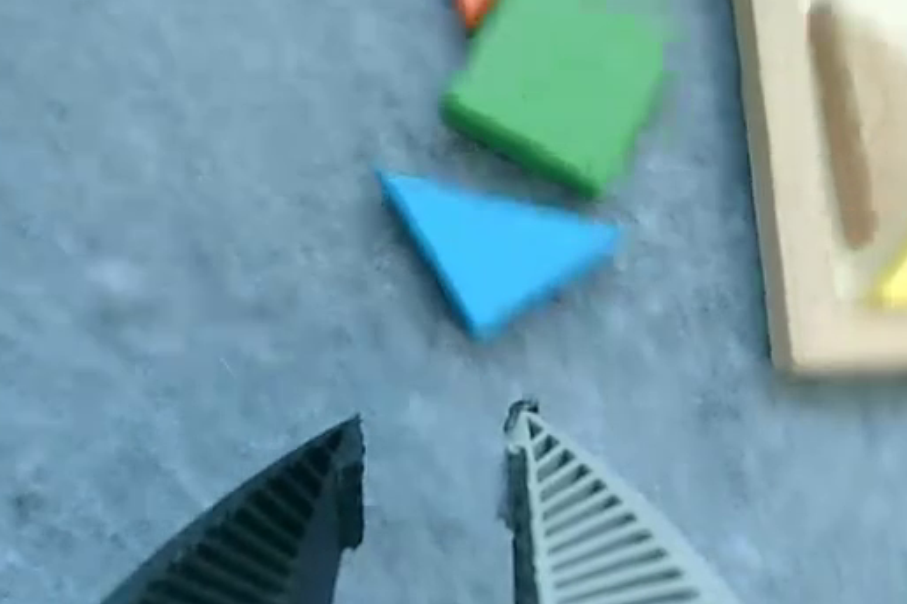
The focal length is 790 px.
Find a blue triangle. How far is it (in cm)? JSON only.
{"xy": [496, 248], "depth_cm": 14.4}
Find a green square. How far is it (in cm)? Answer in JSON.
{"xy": [558, 74], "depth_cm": 14.6}
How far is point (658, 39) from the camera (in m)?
0.148
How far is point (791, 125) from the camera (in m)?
0.147
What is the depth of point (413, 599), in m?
0.143
